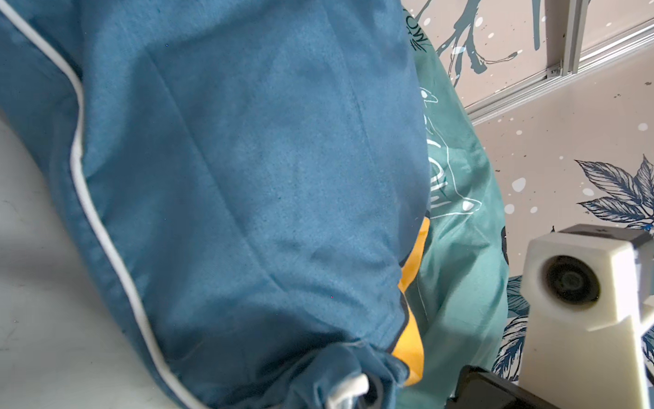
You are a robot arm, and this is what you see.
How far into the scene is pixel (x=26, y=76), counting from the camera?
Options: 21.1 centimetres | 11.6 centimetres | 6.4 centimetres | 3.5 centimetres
11.6 centimetres
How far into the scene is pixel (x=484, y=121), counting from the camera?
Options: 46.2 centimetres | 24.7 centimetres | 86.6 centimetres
86.6 centimetres
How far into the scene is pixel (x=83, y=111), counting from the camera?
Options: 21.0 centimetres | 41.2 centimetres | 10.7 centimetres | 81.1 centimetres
10.7 centimetres
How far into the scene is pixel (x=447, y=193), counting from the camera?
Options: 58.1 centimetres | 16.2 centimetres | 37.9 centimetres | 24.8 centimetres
37.9 centimetres
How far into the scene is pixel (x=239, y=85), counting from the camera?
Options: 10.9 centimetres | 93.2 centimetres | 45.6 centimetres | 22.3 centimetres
10.9 centimetres
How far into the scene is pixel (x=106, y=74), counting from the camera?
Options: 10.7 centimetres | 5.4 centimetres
10.7 centimetres
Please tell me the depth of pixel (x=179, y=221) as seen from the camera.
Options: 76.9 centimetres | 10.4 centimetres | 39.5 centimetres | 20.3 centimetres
10.4 centimetres
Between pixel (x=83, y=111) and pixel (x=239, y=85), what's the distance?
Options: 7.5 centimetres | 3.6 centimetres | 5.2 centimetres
5.2 centimetres
